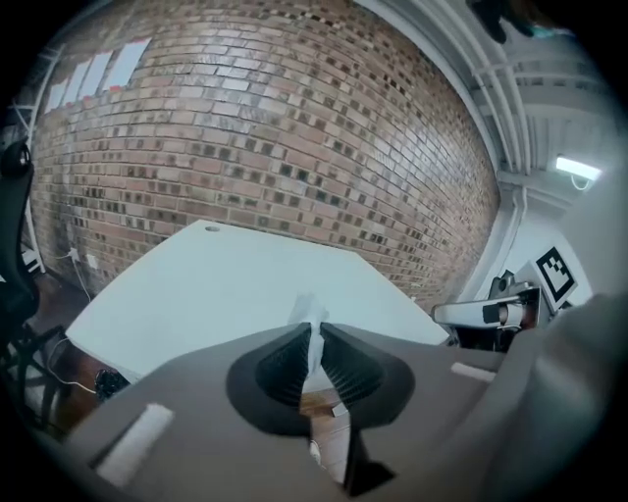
Operator: Give me the range from the camera to the brick wall near (x=275, y=127). Use a full sentence.
Robot: Seen from the camera, the brick wall near (x=275, y=127) lies at a depth of 48cm.
Operator: distance camera the spot at (x=249, y=155)
Use a full sentence.
Robot: The depth of the spot at (x=249, y=155) is 50cm.
Operator: Camera-to-spot at (x=234, y=295) range? Use a full sentence.
Robot: The distance between the camera and the spot at (x=234, y=295) comes out to 26cm.
Operator: the depth at the spot at (x=246, y=243)? Use a full sentence.
Robot: The spot at (x=246, y=243) appears at a camera distance of 49cm.
Operator: depth from camera for the spot at (x=433, y=251)
Use a full sentence.
Robot: The scene depth at the spot at (x=433, y=251) is 111cm.
Operator: Report the depth value at the spot at (x=430, y=335). Use a full sentence.
Robot: The spot at (x=430, y=335) sits 31cm from the camera.
Operator: Distance from the spot at (x=317, y=251) to the spot at (x=249, y=155)? Use a full sentence.
Robot: The spot at (x=249, y=155) and the spot at (x=317, y=251) are 49cm apart.
